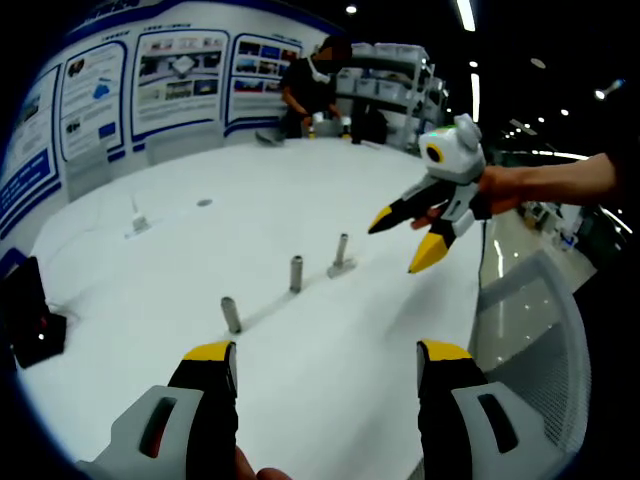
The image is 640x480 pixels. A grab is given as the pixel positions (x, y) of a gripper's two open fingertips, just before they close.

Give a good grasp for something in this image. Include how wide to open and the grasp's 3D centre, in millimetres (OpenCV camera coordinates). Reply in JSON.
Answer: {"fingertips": [[208, 327], [255, 308]], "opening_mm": 60, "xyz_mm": [-100, 80, 208]}

